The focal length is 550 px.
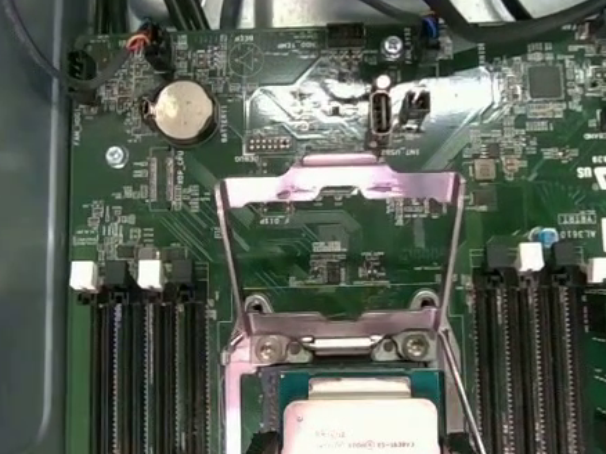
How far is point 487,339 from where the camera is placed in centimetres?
17.6

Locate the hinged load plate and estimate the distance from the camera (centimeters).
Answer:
(343, 176), 13.6 centimeters

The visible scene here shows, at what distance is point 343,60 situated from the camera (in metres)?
0.189

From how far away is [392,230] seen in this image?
18.3 cm

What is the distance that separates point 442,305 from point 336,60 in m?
0.091

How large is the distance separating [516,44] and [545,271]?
8.0 centimetres

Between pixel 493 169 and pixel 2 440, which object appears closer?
pixel 2 440

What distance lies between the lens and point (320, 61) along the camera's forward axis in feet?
0.623

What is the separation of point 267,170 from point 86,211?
6.3 cm

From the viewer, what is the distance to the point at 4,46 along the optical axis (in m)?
0.161

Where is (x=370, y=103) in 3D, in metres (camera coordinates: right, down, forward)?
(0.022, -0.040, 0.176)

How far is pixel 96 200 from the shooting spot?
190 mm

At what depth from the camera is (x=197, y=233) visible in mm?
187

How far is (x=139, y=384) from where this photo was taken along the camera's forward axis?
18.0 cm

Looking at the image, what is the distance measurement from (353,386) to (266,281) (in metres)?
0.047

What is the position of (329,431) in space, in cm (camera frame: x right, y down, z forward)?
(0.7, 5.5, 14.8)

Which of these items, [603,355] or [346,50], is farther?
[346,50]

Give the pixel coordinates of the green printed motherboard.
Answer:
(303, 161)
